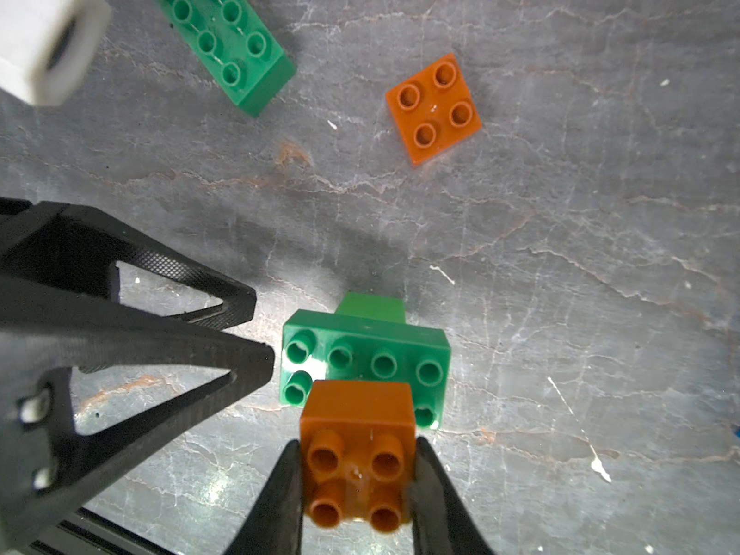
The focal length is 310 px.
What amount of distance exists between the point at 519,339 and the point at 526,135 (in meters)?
0.096

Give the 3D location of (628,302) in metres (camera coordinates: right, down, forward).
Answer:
(0.129, 0.011, 0.161)

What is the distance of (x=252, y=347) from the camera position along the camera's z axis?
11.0cm

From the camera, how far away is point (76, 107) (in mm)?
165

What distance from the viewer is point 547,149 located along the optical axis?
151 millimetres

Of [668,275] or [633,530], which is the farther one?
[633,530]

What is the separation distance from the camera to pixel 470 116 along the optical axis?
5.10 inches

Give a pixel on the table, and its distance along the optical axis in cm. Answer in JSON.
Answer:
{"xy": [595, 216], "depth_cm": 15.5}

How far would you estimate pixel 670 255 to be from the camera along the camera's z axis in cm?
15.6

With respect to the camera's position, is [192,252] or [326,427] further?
[192,252]

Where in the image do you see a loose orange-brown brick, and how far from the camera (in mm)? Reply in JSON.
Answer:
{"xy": [434, 107], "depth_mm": 134}

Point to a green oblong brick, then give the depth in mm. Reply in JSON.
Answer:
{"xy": [230, 52], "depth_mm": 136}

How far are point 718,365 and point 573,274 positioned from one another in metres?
0.083

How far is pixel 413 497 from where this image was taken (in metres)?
0.082

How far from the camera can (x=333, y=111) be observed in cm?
15.6

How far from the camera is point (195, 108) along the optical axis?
16.0 cm

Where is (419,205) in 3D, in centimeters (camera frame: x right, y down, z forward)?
(2.5, -3.5, 16.1)

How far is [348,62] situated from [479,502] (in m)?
0.239

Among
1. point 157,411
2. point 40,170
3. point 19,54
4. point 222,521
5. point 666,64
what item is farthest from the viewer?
point 222,521

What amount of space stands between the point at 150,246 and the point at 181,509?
7.30 inches
